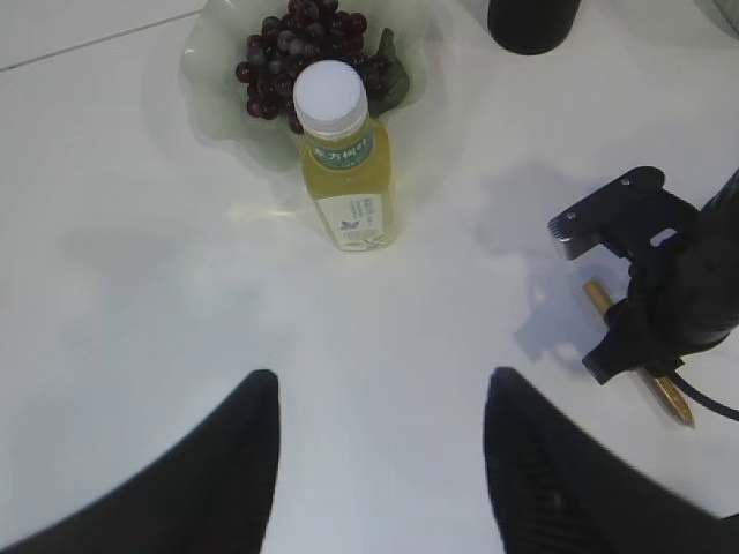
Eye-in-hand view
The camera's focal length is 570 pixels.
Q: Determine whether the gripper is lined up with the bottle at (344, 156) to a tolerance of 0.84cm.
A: No.
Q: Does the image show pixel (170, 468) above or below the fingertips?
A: Pixel (170, 468) appears below the fingertips in the image.
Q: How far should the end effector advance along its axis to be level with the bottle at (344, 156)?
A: 24.0cm along the approach axis.
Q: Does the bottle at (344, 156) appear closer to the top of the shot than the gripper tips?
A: Yes.
